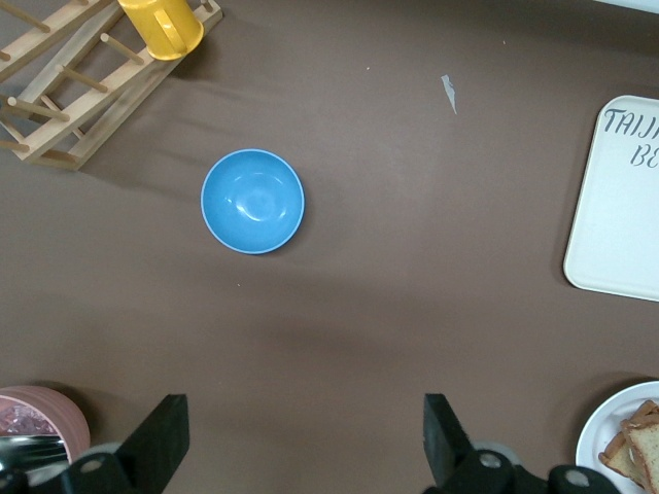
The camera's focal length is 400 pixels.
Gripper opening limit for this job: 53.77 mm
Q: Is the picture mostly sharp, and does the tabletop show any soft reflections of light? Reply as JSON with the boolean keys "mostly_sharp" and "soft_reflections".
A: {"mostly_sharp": true, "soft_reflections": true}
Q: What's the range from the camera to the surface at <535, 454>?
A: The range from the camera to the surface at <535, 454> is 59.0 centimetres.
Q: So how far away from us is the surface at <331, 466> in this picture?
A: From the look of it, the surface at <331, 466> is 60.4 centimetres from the camera.
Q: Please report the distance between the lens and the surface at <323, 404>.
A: The estimated depth of the surface at <323, 404> from the camera is 59.4 centimetres.
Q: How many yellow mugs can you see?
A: Just one
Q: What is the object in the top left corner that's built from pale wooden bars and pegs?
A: It looks like a wooden rack with pegs for hanging mugs.
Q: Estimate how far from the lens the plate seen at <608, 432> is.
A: The distance from the camera to the plate seen at <608, 432> is 57.7 centimetres.
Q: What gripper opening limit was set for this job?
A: The gripper opening limit is 53.77 mm.
